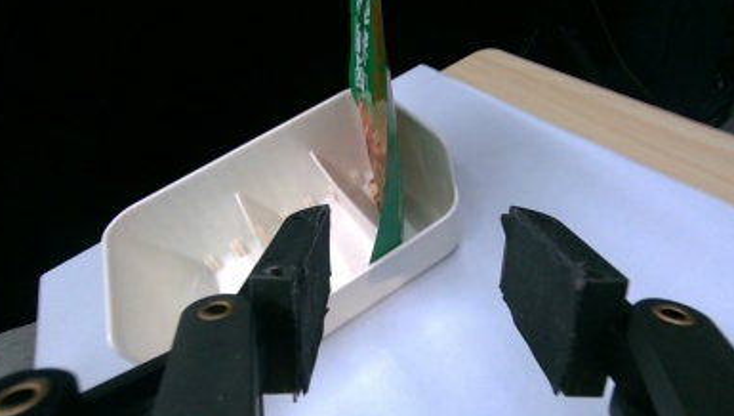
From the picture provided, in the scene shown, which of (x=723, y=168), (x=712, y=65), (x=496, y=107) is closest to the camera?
(x=723, y=168)

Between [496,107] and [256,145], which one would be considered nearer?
[256,145]

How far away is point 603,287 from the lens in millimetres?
68

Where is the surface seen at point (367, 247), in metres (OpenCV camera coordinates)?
(0.000, 0.032, 0.344)

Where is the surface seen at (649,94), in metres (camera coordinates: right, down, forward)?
(0.856, -0.344, 1.225)

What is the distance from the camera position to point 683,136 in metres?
0.369

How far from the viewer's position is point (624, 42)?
119.0 centimetres

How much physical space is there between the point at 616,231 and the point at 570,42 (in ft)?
3.967

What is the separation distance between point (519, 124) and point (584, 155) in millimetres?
74

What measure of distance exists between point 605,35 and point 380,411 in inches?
53.06

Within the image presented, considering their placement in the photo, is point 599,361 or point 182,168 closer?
point 599,361

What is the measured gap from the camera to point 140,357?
0.243m

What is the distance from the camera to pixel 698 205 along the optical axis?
291 millimetres

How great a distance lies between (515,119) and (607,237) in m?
0.167

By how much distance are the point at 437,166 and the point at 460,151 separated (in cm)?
11.2

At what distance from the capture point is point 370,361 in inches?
10.97

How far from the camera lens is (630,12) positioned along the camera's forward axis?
1.126 metres

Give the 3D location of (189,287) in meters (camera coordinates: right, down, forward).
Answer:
(-0.150, 0.067, 0.354)

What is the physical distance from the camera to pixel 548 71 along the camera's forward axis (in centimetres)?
49.7

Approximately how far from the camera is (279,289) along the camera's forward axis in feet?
0.230

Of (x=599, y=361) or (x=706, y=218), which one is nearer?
(x=599, y=361)

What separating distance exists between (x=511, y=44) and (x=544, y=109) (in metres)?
1.064

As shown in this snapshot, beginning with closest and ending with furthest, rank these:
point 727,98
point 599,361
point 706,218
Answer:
1. point 599,361
2. point 706,218
3. point 727,98
